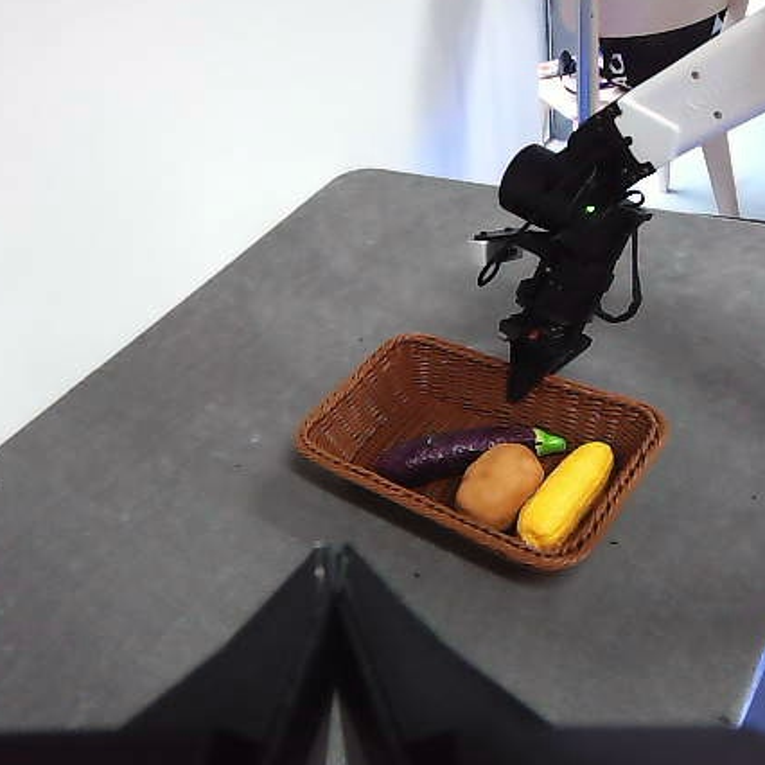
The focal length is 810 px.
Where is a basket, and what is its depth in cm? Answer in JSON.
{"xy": [347, 462], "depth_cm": 74.6}
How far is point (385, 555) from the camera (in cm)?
70.3
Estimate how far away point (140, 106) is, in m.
0.931
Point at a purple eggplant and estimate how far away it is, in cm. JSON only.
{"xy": [449, 453], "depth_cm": 72.5}
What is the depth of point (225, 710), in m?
0.081
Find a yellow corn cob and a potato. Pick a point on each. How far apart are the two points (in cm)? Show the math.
Yellow corn cob: at (566, 496), depth ≈ 65.1 cm
Potato: at (500, 487), depth ≈ 67.2 cm
Offset across the image ≈ 4.9 cm
Depth offset = 67.2 - 65.1 = 2.1 cm
Straight-line distance = √(offset across the image² + depth offset²) = √(4.9² + 2.1²) = 5.3 cm
